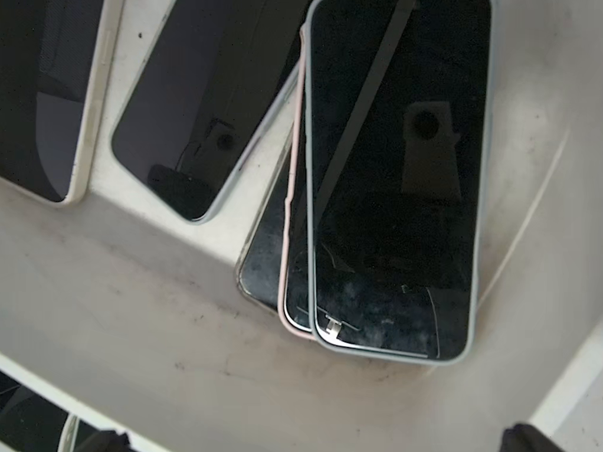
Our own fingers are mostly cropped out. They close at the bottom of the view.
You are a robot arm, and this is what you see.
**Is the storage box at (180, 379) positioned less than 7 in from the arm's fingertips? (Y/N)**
Y

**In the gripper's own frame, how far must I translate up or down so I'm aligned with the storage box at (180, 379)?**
down: 2.6 in

